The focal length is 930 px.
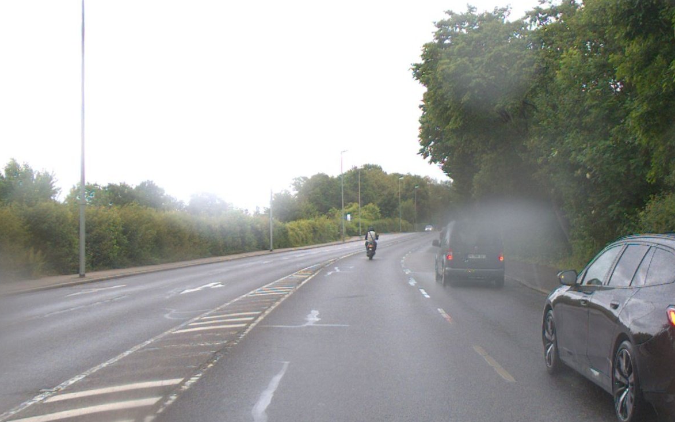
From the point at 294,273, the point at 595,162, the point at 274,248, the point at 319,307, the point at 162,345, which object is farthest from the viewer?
the point at 274,248

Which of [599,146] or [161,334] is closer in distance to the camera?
[161,334]

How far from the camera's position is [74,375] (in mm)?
9874

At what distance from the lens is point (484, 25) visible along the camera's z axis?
35771 millimetres

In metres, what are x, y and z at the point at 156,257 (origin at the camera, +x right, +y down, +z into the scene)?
(-8.65, 2.10, 44.77)

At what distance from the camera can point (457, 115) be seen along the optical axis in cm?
3477

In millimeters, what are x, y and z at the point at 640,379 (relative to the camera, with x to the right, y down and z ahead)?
(1962, 1042, 5937)

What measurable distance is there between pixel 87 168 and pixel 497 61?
14.9 metres

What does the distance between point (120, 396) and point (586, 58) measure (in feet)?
76.9

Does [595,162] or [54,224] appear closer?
[595,162]

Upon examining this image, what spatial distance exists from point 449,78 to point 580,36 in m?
6.70

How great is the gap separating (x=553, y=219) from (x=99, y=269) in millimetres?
19047

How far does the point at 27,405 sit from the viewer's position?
8.20 meters

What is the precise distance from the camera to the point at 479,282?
2527cm

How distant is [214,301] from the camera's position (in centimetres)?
2043

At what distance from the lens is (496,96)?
3353 centimetres

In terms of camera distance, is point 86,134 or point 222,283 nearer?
point 222,283

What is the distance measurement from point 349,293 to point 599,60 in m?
10.9

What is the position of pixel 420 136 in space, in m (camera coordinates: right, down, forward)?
(6.37, -5.43, 70.70)

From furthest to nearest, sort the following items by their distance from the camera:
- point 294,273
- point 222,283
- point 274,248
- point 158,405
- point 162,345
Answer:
point 274,248, point 294,273, point 222,283, point 162,345, point 158,405

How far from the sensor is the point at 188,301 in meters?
20.5

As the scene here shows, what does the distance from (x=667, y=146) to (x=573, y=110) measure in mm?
9168

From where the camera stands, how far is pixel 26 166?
45959mm
